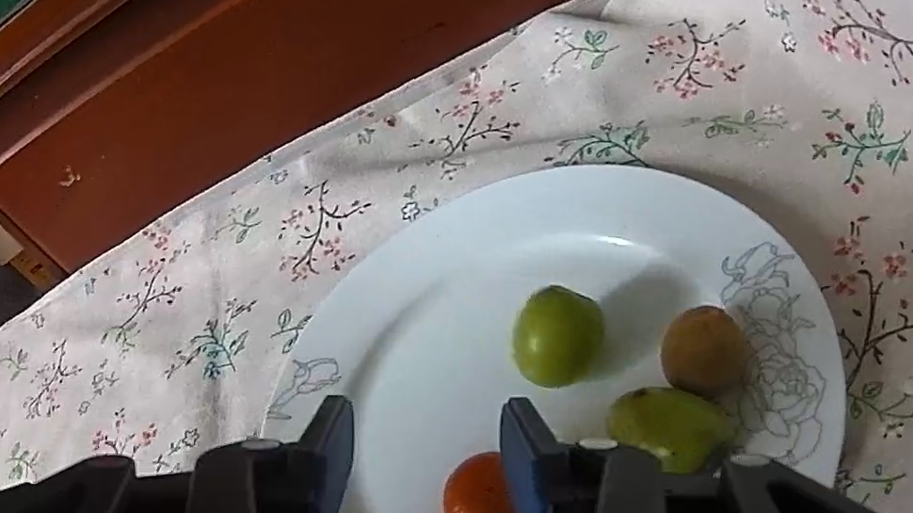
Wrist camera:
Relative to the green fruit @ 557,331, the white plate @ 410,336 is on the left in the image.
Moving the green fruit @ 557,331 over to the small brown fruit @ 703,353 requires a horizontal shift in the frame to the right.
